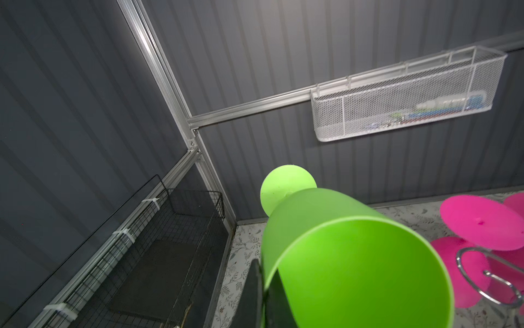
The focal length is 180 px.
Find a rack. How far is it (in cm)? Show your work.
Position in the image: (439, 87)
Endpoints: (404, 62), (417, 124)
Span in the image = √((417 − 404)² + (124 − 62)²) = 63 px
Actual span ≈ 16.1 cm
Depth = focal length × actual span ÷ span in the image = 180 × 16.1 ÷ 63 = 46.0 cm
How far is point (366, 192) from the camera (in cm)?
73.1
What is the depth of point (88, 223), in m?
0.330
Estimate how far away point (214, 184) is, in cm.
76.3
